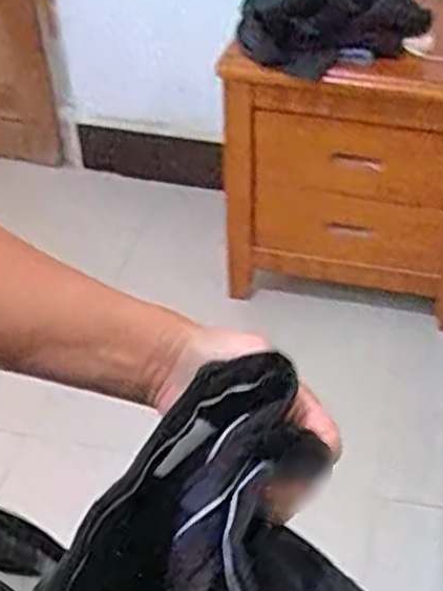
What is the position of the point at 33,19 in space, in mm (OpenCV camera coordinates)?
(-435, -641, 1938)

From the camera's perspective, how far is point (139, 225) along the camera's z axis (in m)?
1.999

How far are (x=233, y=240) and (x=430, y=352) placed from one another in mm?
497

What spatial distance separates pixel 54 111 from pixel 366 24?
975mm

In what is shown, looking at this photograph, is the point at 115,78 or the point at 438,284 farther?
the point at 115,78

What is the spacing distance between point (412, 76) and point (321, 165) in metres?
0.227

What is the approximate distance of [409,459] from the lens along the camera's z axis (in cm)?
132.5

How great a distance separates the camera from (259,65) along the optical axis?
4.443 ft

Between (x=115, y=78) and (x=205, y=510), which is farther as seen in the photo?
(x=115, y=78)

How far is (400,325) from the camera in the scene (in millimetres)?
1565

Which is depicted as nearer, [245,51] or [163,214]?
[245,51]

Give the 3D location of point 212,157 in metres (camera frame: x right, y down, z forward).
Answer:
(-0.017, -0.323, 1.879)

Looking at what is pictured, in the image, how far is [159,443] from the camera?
32.9 centimetres

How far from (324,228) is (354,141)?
0.636 ft

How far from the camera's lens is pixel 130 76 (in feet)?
6.350

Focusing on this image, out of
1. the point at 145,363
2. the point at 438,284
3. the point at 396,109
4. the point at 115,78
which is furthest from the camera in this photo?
the point at 115,78

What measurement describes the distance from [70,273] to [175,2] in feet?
4.934

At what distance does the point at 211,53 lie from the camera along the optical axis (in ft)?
6.071

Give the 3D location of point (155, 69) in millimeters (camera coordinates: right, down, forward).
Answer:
(-149, -527, 1909)

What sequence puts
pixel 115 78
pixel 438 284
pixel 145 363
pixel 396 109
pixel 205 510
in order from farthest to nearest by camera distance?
pixel 115 78 → pixel 438 284 → pixel 396 109 → pixel 145 363 → pixel 205 510

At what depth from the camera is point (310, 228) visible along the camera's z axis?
1.541 metres

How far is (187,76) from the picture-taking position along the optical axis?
187.5 cm

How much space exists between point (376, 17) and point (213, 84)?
599 mm
